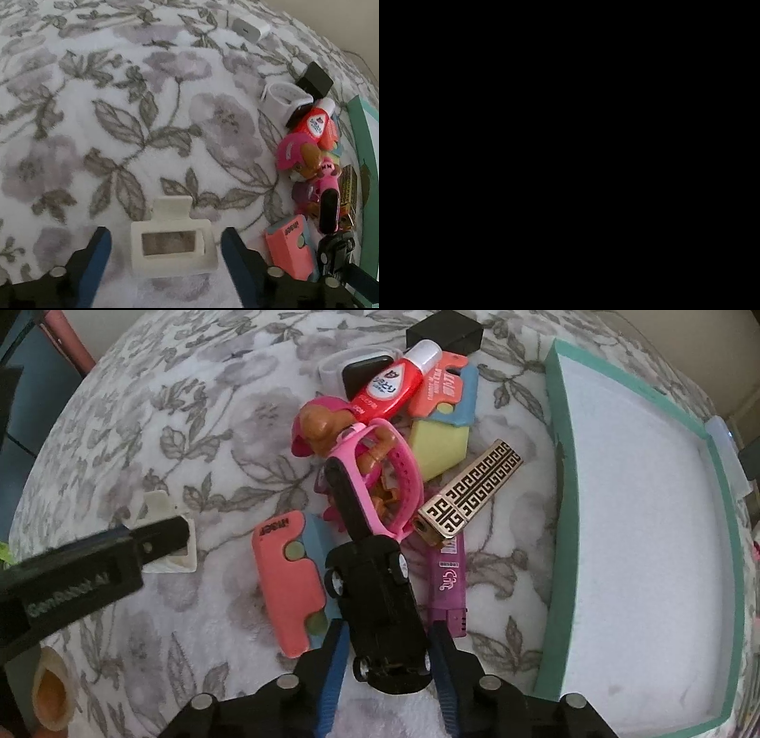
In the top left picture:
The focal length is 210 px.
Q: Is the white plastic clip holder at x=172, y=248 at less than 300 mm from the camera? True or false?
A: true
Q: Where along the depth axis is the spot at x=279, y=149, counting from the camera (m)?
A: approximately 0.163 m
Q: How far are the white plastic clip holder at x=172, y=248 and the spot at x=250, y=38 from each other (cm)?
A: approximately 26.5 cm
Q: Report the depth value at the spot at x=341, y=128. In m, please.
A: approximately 0.234 m
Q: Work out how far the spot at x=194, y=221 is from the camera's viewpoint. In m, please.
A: approximately 0.125 m
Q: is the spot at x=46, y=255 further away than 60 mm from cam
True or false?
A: true
